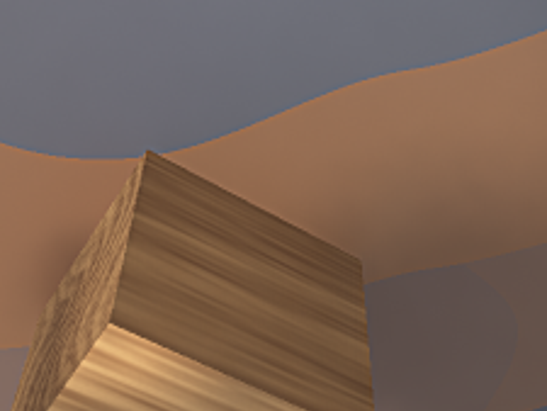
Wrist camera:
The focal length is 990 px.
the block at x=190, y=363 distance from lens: 16.4 centimetres
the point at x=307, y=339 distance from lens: 18.6 centimetres
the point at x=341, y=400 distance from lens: 17.8 centimetres
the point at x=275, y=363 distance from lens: 17.5 centimetres
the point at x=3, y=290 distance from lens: 22.5 centimetres
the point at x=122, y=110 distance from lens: 19.8 centimetres
